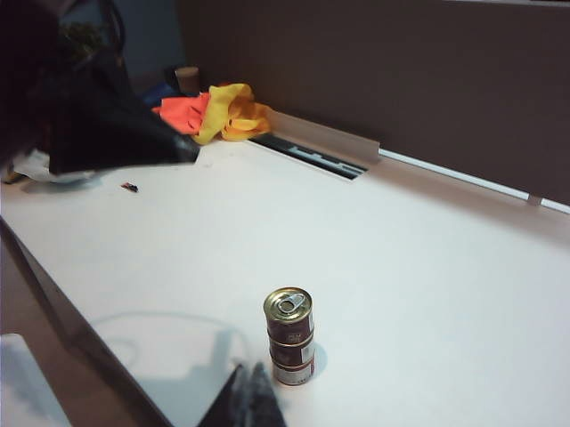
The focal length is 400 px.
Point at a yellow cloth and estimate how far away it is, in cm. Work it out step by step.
Pixel: (234, 116)
Edge pixels: (205, 115), (266, 109)
Apparent span = sqrt((266 - 205)**2 + (115 - 109)**2) = 61 px
True span ~ 17.3 cm
Distance = focal length * true span / apparent span = 400 * 17.3 / 61 = 113.4 cm
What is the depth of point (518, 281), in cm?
60.3
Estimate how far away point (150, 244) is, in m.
0.724
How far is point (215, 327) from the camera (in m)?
0.559
